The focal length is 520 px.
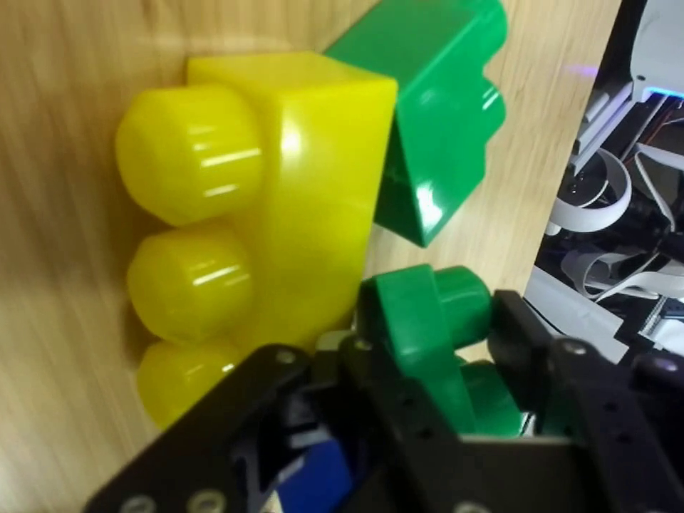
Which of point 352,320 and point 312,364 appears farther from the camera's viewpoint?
point 352,320

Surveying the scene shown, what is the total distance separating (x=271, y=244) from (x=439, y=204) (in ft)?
0.230

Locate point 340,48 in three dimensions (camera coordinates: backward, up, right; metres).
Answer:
(-0.140, 0.056, 0.000)

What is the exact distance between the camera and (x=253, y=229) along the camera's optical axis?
111 mm

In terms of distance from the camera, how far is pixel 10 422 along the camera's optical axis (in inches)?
4.79

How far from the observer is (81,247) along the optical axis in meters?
0.115

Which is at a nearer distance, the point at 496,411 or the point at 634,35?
the point at 496,411

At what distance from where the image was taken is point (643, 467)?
7.9 cm

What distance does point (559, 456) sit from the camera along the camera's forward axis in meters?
0.092

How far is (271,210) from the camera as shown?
4.19 inches

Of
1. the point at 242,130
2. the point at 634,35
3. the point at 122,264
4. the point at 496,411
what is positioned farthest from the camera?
the point at 634,35

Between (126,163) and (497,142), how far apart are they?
0.186 meters

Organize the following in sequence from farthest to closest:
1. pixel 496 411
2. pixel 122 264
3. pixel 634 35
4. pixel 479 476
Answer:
pixel 634 35
pixel 496 411
pixel 122 264
pixel 479 476

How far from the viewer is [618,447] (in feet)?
0.278

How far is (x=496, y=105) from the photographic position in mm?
165

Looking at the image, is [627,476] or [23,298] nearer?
[627,476]

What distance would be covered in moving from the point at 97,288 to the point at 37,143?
0.122ft

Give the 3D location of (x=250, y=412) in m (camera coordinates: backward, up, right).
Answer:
(-0.099, -0.029, -0.017)

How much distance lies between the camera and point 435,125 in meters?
0.143

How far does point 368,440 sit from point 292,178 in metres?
0.054

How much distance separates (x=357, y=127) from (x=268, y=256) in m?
0.034

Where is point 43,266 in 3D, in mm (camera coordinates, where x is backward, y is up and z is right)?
(-110, -2, -62)
